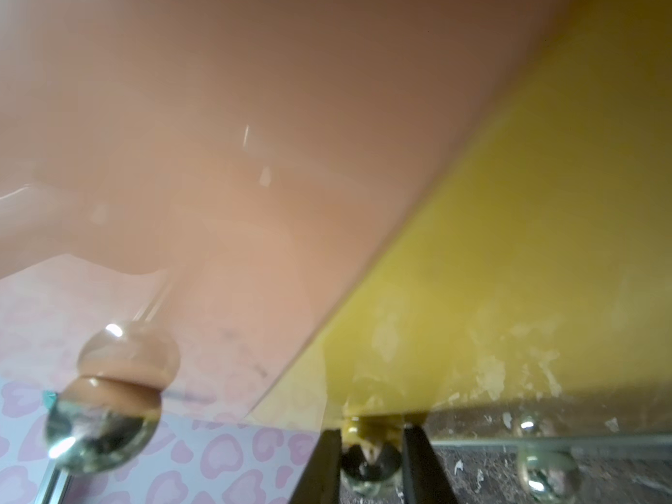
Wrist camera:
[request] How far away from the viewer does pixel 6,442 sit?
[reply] roughly 54.3 cm
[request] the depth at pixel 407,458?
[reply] roughly 7.7 cm
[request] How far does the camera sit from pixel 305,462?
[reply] roughly 63.8 cm
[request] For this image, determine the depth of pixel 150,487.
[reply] roughly 57.4 cm
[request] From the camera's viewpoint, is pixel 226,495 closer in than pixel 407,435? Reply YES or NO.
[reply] NO
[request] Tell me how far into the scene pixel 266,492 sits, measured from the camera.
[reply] roughly 61.2 cm
